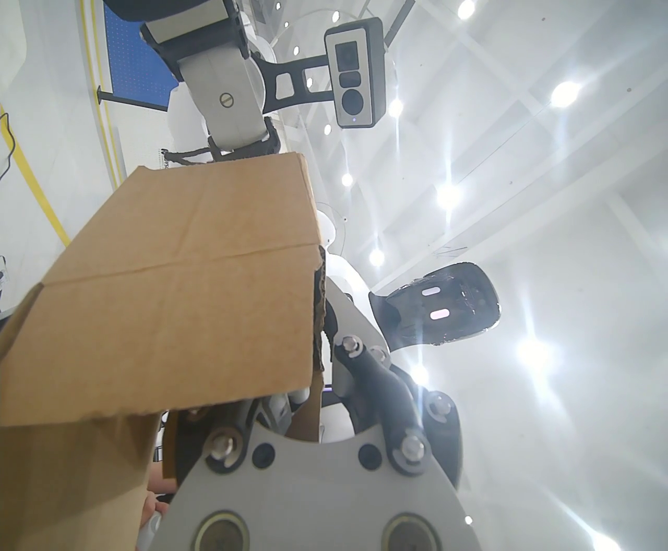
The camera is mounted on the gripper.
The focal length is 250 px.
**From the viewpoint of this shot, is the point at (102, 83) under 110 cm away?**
Nope.

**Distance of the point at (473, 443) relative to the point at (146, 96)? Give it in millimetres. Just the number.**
6357

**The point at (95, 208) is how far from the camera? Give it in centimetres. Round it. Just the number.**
256

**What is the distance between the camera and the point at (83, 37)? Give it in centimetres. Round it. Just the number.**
179

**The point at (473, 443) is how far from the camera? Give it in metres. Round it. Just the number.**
3.75

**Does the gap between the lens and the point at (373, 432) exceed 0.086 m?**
Nope.

